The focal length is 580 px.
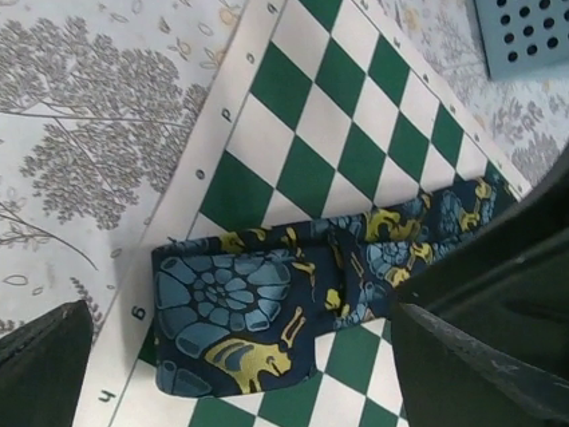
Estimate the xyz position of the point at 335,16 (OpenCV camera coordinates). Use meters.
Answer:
(0.030, -0.121, 0.364)

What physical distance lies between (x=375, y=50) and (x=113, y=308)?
248 mm

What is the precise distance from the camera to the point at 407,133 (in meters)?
0.402

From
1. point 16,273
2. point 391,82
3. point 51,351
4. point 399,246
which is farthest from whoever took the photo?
point 391,82

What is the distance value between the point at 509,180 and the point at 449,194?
10.8 cm

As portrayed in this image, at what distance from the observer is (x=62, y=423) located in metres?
0.124

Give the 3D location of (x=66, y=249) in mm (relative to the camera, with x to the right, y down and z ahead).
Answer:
(-89, 15, 227)

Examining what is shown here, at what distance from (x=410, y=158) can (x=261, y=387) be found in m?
0.227

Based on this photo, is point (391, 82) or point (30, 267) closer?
point (30, 267)

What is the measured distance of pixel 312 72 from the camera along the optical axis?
1.124ft

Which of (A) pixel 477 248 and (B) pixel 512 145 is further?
(B) pixel 512 145

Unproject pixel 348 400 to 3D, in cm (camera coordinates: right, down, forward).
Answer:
(3.6, 10.8, 32.7)

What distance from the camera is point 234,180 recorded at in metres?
0.292

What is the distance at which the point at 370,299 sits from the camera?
333 mm

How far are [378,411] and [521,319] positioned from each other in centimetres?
18.2

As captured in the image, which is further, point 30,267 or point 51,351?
point 30,267

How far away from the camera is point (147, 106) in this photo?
26.3 centimetres

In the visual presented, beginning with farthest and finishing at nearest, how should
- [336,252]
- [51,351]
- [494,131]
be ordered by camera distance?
[494,131]
[336,252]
[51,351]

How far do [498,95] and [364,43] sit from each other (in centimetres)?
17.6

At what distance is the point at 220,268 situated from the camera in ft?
0.730

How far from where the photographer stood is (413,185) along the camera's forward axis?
1.302 ft

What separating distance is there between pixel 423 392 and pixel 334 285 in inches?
7.29

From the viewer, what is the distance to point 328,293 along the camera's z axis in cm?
30.6
